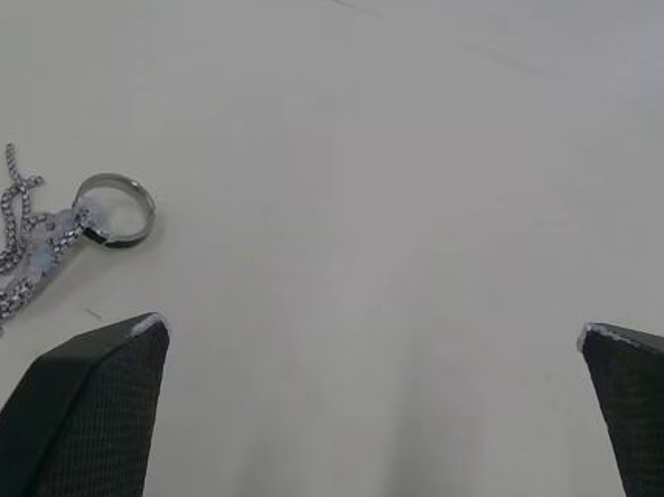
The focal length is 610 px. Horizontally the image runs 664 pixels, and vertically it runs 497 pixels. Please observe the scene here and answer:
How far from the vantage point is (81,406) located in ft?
0.22

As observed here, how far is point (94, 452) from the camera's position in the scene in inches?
2.73

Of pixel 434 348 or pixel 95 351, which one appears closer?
pixel 95 351

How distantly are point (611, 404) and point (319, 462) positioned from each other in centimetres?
6.8

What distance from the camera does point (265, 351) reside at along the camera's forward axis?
0.15m

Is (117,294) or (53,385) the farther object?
(117,294)

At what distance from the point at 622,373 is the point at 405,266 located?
9.6 cm

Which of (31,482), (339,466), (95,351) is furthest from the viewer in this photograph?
(339,466)

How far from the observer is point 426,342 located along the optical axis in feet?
0.54

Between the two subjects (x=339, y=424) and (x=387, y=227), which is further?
(x=387, y=227)

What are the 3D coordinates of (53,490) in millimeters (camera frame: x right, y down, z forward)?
(-28, 25, 60)

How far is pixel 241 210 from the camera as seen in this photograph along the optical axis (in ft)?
0.59

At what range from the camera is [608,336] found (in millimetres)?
94

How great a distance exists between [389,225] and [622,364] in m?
0.11

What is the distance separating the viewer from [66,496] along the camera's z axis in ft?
0.20

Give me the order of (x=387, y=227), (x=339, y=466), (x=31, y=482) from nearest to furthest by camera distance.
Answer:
(x=31, y=482)
(x=339, y=466)
(x=387, y=227)

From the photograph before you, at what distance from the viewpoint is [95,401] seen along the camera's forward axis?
71 mm

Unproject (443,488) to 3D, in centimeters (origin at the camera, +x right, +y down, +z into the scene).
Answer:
(2.6, 5.6, 13.9)

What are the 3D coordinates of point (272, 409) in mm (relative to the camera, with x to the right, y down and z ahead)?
(-14, 38, 141)

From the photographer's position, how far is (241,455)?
0.431 feet

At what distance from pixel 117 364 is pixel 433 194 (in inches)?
5.72
